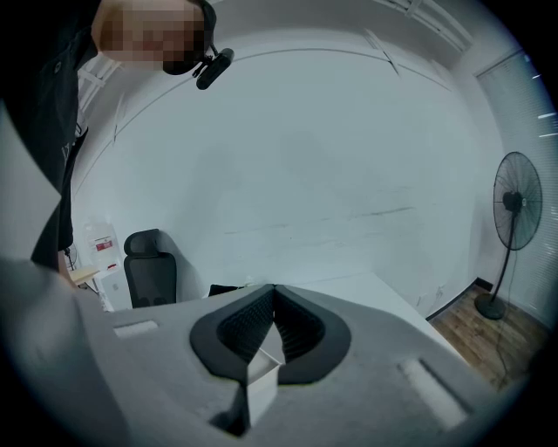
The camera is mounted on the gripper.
How far back from the lens is pixel <192, 173>? 60.3 cm.
Is pixel <353, 168> in excess of 95 cm from the lens? Yes or no? No.
what is distance of pixel <368, 117> to the camera 49.0 cm.
Where along the depth axis is pixel <283, 184>, counting from the camera? 57.5 cm.
i need the depth for pixel <316, 249> 59.6 cm.
